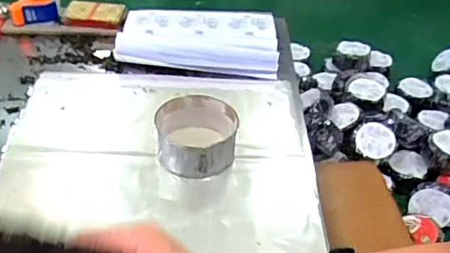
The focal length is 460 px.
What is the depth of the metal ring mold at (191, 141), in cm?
107.6
